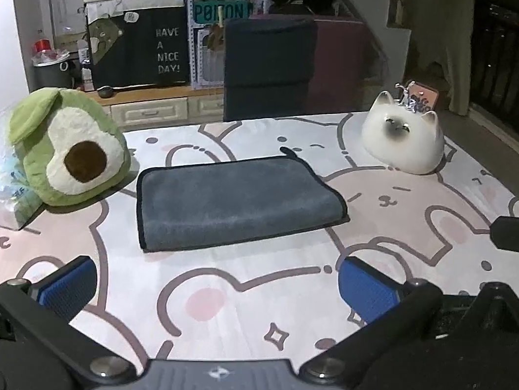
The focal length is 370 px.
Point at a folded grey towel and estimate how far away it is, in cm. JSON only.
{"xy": [235, 203], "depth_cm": 55.0}
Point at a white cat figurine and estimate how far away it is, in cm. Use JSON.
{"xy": [403, 137], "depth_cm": 61.1}
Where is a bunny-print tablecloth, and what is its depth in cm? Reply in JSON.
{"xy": [258, 287], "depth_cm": 43.3}
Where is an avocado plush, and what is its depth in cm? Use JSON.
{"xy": [69, 154], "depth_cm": 52.7}
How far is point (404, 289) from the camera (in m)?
0.096
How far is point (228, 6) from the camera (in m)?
2.033
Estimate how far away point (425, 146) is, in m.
0.595
